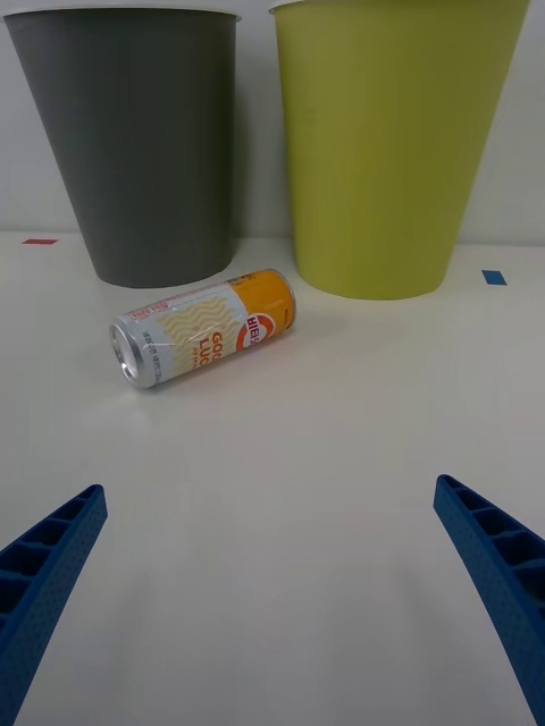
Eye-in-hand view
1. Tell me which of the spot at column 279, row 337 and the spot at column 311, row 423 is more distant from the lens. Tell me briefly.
The spot at column 279, row 337 sits farther back.
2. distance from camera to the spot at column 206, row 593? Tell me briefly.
Roughly 190mm from the viewpoint.
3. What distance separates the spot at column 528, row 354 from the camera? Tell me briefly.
Somewhere near 339mm.
